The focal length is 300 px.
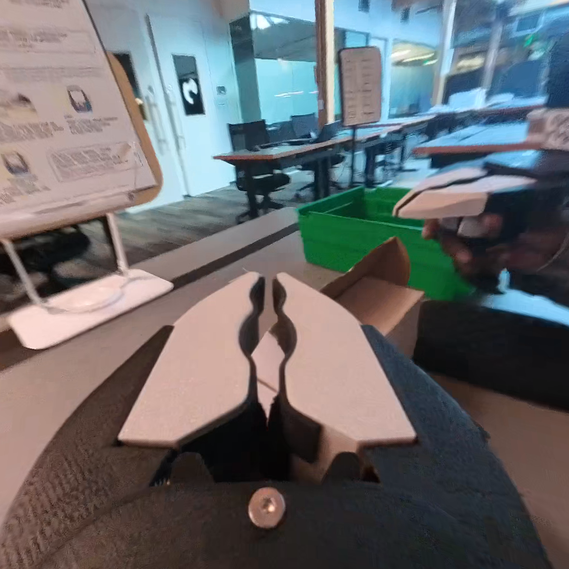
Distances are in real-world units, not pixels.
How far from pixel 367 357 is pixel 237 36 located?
643.4 cm

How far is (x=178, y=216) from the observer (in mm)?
4124

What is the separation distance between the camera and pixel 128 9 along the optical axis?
12.993ft

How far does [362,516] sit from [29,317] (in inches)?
23.74

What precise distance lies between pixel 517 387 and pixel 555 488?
0.083m

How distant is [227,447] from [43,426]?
0.327 metres

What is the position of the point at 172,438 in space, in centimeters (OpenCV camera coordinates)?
(-2.4, 3.2, 6.1)

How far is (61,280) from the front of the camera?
1.942 metres

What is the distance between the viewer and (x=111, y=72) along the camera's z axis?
468 millimetres

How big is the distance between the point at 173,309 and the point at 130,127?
0.979 feet

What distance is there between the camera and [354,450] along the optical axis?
0.061 metres

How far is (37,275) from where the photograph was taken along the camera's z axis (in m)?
2.427

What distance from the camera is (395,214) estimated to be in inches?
9.57

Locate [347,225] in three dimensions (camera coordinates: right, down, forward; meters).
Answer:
(0.094, -0.087, 0.470)

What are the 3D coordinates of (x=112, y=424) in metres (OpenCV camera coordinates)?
(-0.038, 0.031, 0.063)

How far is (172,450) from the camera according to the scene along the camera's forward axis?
0.059m

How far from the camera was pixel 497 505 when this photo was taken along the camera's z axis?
5.3cm
